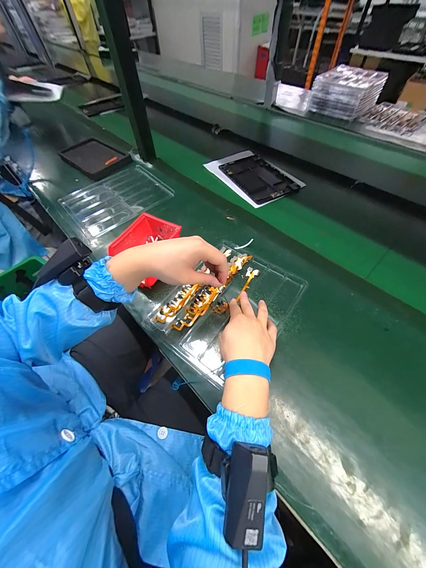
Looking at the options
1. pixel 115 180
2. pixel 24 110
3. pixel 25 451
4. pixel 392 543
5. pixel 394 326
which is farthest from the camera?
pixel 24 110

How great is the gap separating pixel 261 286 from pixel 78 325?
13.08 inches

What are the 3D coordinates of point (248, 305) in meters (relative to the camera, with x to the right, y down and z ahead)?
(0.063, 0.038, 0.379)

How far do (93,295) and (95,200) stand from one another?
51.4 cm

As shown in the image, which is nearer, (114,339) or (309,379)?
(309,379)

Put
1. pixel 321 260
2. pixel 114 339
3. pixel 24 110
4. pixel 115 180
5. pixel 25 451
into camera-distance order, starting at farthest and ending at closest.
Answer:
pixel 24 110 → pixel 115 180 → pixel 114 339 → pixel 321 260 → pixel 25 451

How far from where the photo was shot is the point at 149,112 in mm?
1215

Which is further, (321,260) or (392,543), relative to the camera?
(321,260)

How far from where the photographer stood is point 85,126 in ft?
3.668

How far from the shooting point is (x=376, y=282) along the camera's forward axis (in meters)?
0.466

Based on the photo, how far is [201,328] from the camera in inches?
15.96

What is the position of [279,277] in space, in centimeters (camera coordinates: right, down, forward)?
(14.4, -1.4, 46.7)

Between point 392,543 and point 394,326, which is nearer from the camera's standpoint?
point 392,543

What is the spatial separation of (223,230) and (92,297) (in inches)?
13.93

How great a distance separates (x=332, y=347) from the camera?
1.237 feet

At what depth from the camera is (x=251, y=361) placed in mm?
276

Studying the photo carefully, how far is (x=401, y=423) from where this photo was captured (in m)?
0.311

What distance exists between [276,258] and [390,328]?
24.7 cm

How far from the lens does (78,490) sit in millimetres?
229

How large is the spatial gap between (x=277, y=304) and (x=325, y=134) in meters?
0.936

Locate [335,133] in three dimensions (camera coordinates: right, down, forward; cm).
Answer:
(52.1, -64.1, 91.1)

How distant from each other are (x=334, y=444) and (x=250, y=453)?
18.9 cm

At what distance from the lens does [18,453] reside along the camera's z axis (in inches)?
7.95
